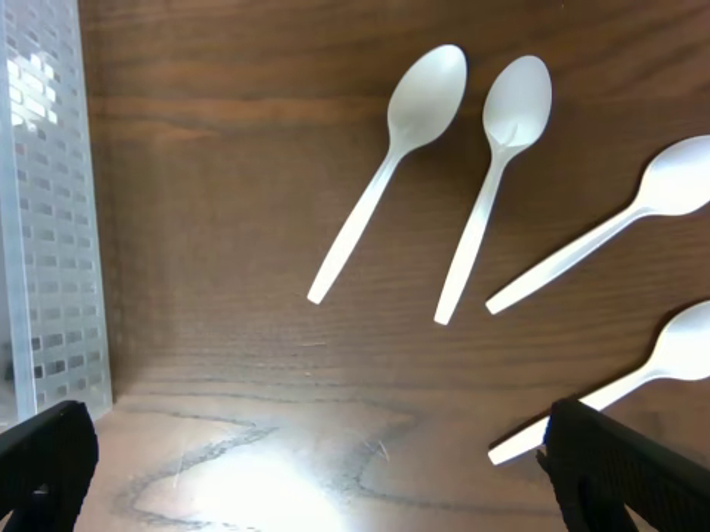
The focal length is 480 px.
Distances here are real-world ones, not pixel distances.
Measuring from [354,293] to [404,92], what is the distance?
0.12 meters

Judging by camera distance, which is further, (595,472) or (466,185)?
(466,185)

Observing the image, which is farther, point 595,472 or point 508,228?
point 508,228

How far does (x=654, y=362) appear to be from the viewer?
0.28m

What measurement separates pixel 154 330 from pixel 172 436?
6.6 cm

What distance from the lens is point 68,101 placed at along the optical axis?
270 millimetres

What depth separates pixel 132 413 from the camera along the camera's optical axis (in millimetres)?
285

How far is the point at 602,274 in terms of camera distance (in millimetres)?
289

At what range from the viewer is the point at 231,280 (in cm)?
28.9

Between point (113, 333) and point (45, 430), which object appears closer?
point (45, 430)

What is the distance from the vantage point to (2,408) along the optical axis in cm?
27.8

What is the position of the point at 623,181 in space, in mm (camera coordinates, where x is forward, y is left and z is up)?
(292, -155, 49)

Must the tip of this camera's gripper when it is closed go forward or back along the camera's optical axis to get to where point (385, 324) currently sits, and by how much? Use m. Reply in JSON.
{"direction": "forward", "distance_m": 0.193}

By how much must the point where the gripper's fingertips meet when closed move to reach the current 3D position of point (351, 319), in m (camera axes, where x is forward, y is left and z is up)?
(0.193, -0.006, 0.002)

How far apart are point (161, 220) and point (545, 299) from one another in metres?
0.23

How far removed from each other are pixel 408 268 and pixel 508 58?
0.457 ft

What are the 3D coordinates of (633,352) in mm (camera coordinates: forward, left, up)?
(287, -158, -49)

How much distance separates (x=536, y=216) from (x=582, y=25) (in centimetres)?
11.8

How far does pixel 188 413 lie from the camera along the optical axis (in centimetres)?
28.5

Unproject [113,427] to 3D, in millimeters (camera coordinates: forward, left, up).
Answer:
(284, 150, -101)

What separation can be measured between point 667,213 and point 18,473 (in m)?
0.32

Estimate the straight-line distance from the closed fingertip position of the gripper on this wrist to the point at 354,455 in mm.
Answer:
206

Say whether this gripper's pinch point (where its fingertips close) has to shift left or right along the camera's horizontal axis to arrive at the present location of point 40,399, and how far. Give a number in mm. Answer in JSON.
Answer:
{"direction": "left", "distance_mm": 131}

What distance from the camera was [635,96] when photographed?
294 mm

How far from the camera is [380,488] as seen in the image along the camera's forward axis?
0.932 feet
